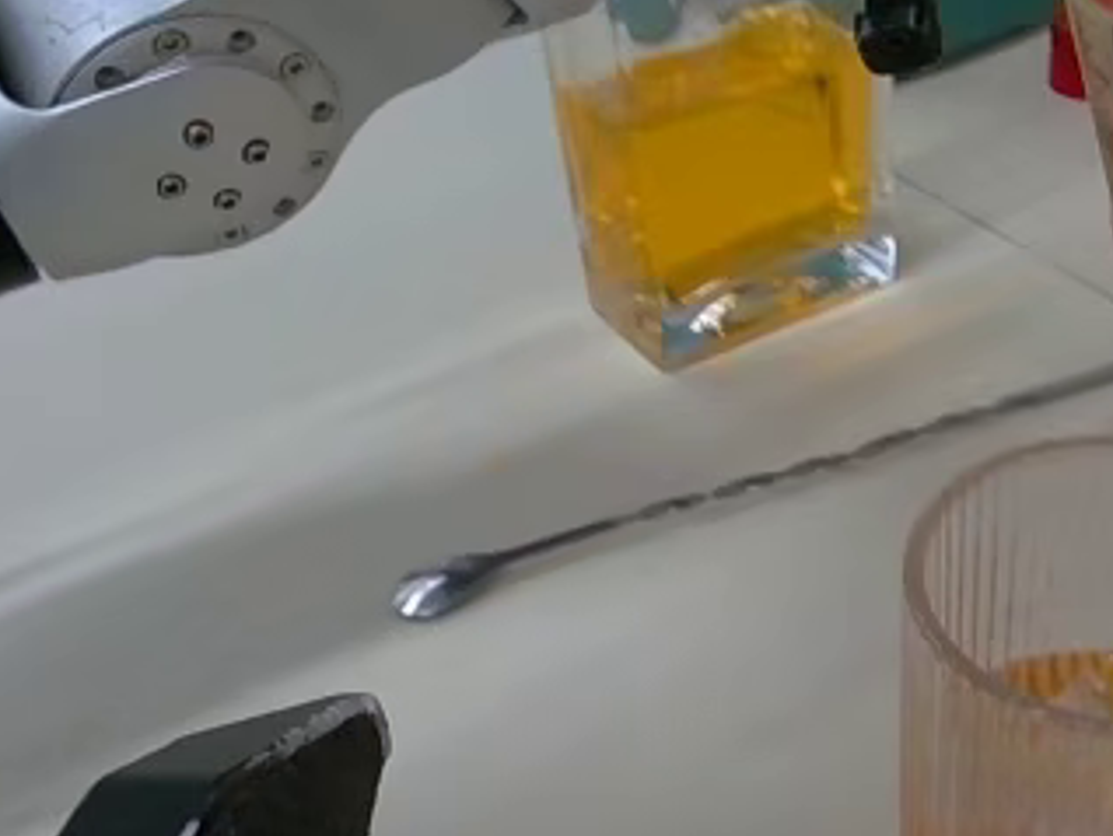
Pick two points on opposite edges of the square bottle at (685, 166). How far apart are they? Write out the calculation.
Real size ≈ 9.2 cm
Opposite edges: (571, 189), (874, 130)
Apparent size = √((874 - 571)² + (189 - 130)²) = 309 px
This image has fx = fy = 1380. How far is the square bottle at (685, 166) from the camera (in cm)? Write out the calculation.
Distance = focal length · real size / apparent size = 1380 · 9.2 / 309 = 41.1 cm
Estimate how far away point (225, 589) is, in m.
0.363
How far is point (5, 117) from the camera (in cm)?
23.5
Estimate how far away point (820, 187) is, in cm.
41.5
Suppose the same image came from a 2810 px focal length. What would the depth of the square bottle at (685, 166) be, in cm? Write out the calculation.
Distance = focal length · real size / apparent size = 2810 · 9.2 / 309 = 83.7 cm
